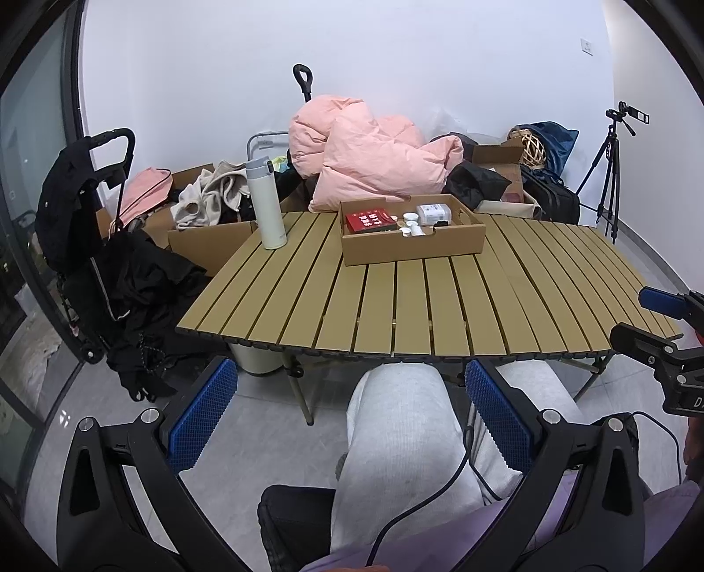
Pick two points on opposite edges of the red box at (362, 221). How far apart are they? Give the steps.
Physical size ≈ 11.7 cm
Edges: (345, 224), (393, 218)
Size in the image = √((393 - 345)² + (224 - 218)²) = 48 px
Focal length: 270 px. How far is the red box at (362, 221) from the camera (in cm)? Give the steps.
Depth = focal length × physical size / size in the image = 270 × 11.7 / 48 = 65.8 cm
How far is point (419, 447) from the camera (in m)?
0.247
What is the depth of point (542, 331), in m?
0.361
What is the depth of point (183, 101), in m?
1.050
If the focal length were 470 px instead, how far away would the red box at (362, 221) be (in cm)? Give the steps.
Depth = focal length × physical size / size in the image = 470 × 11.7 / 48 = 114.6 cm
